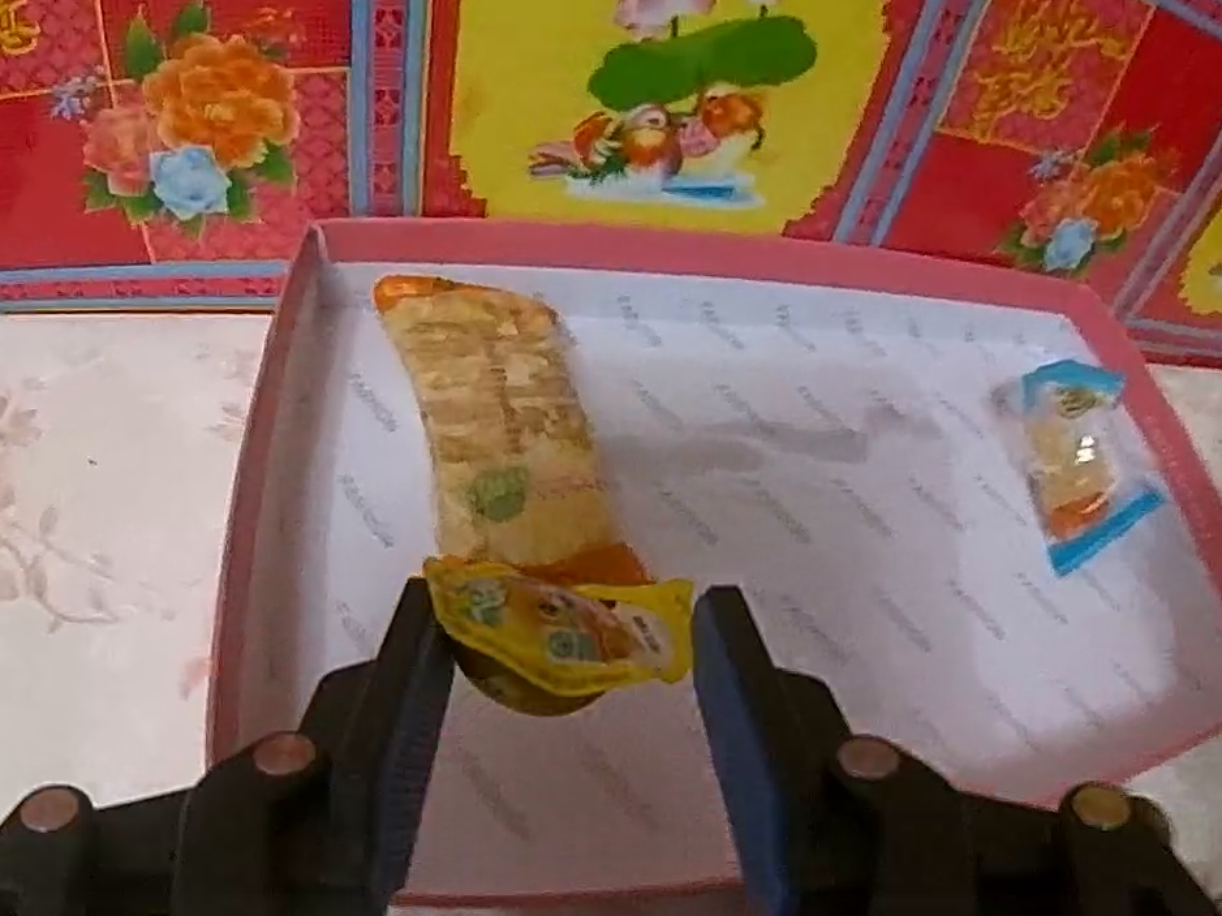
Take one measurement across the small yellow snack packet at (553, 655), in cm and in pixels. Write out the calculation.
Real size ~ 1.9 cm
Edge pixels: (548, 712), (561, 585)
Apparent size = sqrt((561 - 548)**2 + (712 - 585)**2) = 128 px
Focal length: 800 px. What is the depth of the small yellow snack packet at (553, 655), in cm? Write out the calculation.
Distance from the camera = focal length * real size / apparent size = 800 * 1.9 / 128 = 11.9 cm
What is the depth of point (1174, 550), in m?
0.21
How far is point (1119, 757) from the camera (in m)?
0.17
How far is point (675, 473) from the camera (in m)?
0.21
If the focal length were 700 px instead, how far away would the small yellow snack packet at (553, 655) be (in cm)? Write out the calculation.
Distance from the camera = focal length * real size / apparent size = 700 * 1.9 / 128 = 10.4 cm
